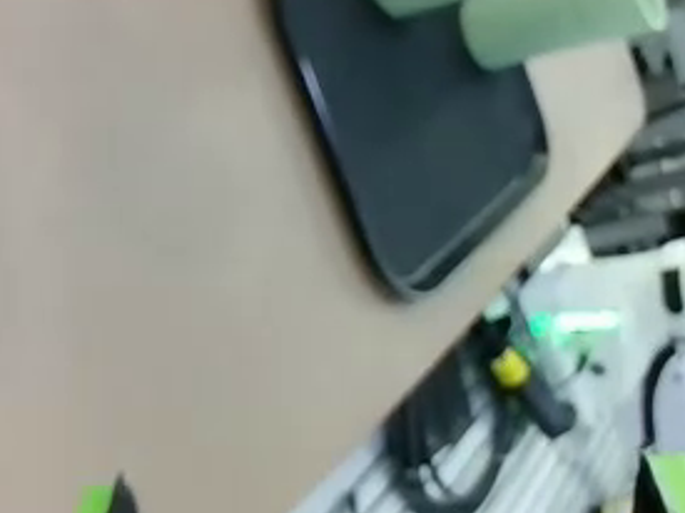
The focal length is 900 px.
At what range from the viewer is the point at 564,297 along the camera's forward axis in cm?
112.3

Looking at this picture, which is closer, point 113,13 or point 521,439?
point 113,13

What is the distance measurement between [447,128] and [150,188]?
296 mm

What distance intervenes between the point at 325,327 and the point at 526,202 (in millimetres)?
288

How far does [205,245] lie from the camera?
0.50 metres

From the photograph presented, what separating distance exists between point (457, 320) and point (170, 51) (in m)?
0.30

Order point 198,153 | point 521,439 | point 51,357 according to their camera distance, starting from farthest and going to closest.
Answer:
point 521,439
point 198,153
point 51,357

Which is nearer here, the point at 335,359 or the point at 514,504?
the point at 335,359

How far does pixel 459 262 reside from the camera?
0.67 m

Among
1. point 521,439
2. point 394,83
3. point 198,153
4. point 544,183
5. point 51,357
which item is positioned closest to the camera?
point 51,357

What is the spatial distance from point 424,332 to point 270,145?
0.17 metres

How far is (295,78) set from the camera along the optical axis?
0.61 metres

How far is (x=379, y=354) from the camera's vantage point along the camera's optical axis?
601mm

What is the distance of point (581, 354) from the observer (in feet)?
3.63

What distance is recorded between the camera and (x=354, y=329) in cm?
59.1

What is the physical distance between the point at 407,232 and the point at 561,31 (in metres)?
0.21

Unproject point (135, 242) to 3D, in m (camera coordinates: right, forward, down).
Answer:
(-0.108, 0.464, -0.006)

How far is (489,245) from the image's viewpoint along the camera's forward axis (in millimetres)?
718

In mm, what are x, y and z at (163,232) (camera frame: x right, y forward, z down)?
(-96, 478, -12)

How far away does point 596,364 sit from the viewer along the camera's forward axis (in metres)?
1.11

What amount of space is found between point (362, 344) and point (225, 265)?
0.12m

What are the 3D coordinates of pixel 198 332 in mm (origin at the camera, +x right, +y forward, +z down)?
(-77, 482, 41)
